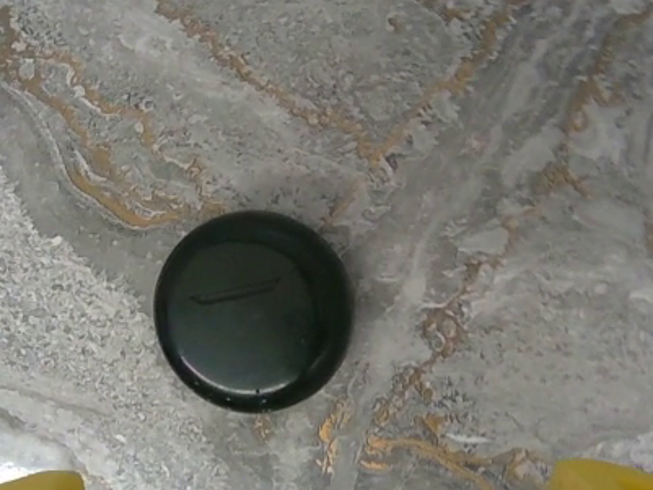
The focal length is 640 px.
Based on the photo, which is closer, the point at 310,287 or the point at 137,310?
the point at 310,287

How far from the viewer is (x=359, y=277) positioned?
0.534ft

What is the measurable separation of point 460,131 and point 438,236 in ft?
0.09

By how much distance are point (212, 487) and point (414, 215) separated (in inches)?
3.61

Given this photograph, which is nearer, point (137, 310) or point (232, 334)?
point (232, 334)

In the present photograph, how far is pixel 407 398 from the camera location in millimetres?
162

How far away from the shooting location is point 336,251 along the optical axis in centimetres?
16.3

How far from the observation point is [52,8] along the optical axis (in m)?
0.17

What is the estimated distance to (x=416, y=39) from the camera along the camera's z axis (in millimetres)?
157

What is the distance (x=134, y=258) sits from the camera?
0.17 metres

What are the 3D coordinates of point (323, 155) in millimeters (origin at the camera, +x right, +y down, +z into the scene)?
(-1, -23, 163)

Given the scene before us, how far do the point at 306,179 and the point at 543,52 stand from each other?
6.5cm

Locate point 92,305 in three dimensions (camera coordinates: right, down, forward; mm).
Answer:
(-65, 17, 175)

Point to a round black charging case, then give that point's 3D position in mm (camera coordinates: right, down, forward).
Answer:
(254,311), at (-17, 16, 148)

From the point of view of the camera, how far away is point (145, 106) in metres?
0.17

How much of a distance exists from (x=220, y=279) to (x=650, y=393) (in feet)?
0.35

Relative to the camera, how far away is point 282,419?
16.8cm
